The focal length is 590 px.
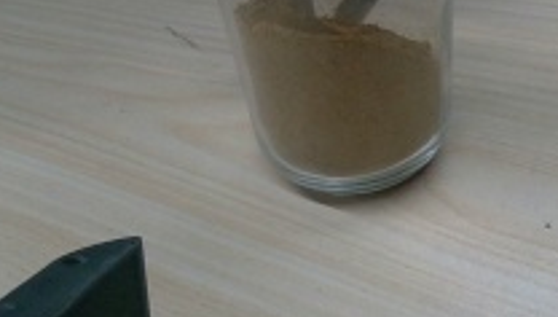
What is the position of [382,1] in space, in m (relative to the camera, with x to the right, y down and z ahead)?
(0.026, -0.039, 0.148)

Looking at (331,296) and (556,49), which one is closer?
(331,296)

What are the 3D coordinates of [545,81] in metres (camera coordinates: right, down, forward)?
(0.099, -0.029, 0.208)

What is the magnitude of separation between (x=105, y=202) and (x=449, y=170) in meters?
0.111

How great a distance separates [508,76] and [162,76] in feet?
0.460

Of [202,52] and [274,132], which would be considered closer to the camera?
[274,132]

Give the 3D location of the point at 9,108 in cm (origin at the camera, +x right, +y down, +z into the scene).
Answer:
(-10.6, -1.9, 25.6)

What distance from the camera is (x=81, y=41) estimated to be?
294 millimetres

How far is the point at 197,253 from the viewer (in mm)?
173

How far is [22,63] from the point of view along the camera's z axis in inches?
11.30

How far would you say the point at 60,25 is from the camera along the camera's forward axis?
1.025 ft

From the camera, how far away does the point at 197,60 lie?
0.263 m

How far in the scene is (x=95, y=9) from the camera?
0.322m

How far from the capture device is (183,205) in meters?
0.191

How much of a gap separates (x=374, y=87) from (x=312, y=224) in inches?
1.74

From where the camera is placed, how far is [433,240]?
0.160 m

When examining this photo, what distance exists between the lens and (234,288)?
160 mm

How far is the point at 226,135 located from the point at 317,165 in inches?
2.04

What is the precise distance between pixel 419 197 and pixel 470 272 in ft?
0.105

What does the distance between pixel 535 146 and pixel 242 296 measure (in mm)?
105

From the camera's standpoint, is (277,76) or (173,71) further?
(173,71)
